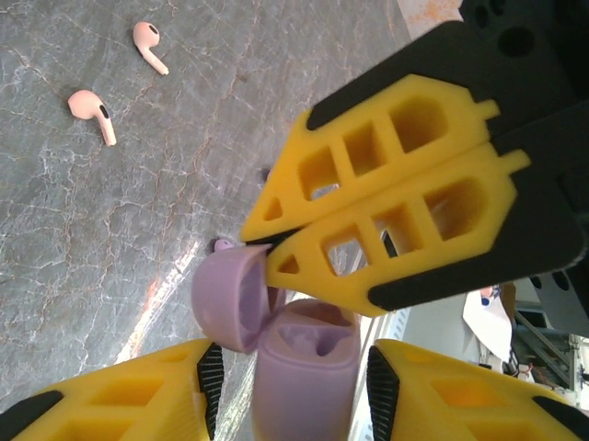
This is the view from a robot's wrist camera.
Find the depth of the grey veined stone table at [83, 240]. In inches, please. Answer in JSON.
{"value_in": 8.0}

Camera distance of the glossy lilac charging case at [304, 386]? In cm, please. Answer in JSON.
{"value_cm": 6.3}

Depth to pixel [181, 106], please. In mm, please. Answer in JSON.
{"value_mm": 255}

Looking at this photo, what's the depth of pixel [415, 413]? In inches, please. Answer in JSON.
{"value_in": 2.4}

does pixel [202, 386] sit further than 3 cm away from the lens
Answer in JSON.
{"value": true}

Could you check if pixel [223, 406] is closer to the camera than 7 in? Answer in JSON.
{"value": false}

